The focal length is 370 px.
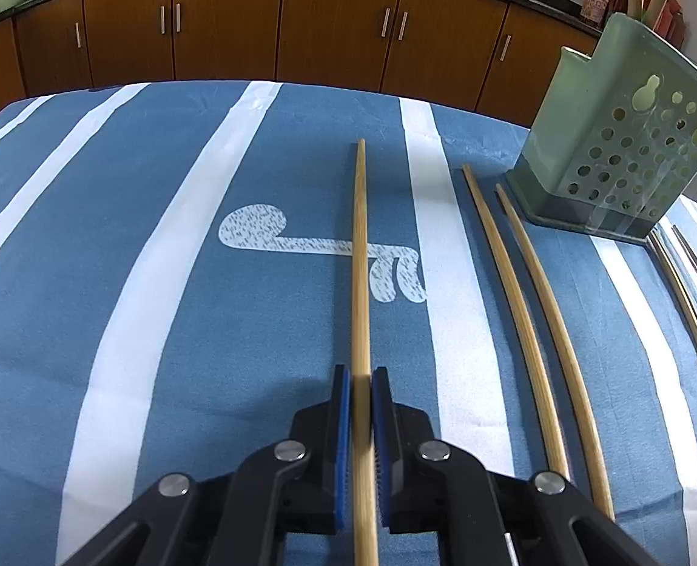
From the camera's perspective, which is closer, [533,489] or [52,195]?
[533,489]

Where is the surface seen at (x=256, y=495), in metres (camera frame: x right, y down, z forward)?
(-0.018, 0.041, 0.063)

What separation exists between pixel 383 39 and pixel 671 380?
1272 millimetres

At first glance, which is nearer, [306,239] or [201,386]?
[201,386]

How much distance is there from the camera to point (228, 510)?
5.8cm

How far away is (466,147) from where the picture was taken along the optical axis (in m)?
0.26

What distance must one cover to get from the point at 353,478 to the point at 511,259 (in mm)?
140

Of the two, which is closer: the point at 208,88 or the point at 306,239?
the point at 306,239

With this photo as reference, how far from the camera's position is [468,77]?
1167 mm

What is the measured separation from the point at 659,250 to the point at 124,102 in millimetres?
462

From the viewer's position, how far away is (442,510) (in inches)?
2.49

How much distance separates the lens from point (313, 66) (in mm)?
1138

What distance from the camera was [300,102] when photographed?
0.887 ft

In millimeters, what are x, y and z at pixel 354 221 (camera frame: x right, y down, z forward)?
(3, -30, 183)

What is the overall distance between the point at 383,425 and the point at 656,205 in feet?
0.85

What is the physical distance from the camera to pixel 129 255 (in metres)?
0.15

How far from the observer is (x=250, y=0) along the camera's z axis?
924 mm
